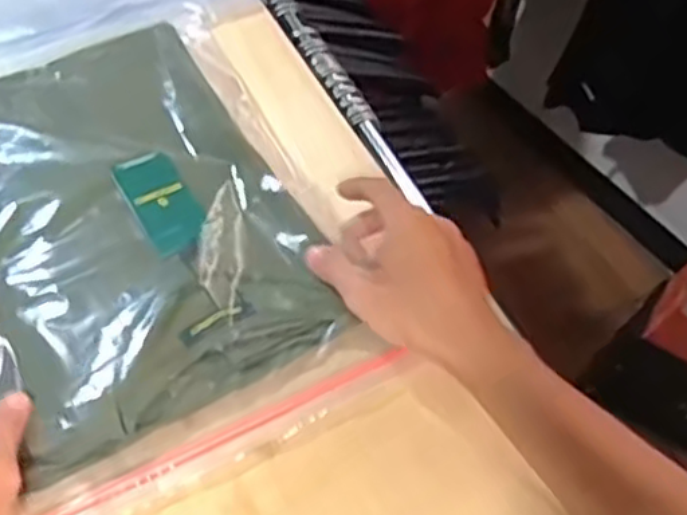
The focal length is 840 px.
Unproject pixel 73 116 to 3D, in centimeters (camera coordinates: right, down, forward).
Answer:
(-21.0, -11.0, 64.8)

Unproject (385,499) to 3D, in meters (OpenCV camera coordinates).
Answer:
(0.025, 0.143, 0.494)

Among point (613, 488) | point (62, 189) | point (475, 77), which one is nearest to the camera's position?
point (613, 488)

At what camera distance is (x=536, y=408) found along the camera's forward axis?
1.493 feet

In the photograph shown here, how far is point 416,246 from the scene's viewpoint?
520mm

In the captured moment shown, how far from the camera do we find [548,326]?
1.83m

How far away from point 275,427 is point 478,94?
1.52 metres

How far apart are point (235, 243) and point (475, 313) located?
17.6cm

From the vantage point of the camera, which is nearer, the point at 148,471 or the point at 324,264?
the point at 148,471

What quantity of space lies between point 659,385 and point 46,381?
1.30 meters

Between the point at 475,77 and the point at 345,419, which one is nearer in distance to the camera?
the point at 345,419

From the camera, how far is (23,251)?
1.877 ft

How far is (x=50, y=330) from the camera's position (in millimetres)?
543

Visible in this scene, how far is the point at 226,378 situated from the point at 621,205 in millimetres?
1542

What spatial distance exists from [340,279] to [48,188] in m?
0.23

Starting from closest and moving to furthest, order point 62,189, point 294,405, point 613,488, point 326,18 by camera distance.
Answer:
point 613,488, point 294,405, point 62,189, point 326,18

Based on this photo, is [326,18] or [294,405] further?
[326,18]

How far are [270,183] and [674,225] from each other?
1426 millimetres

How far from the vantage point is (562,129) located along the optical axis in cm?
190.4

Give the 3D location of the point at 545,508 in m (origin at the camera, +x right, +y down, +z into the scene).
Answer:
(0.119, 0.149, 0.501)

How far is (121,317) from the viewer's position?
1.786ft

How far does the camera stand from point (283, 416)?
0.53 meters

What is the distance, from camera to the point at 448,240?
518mm
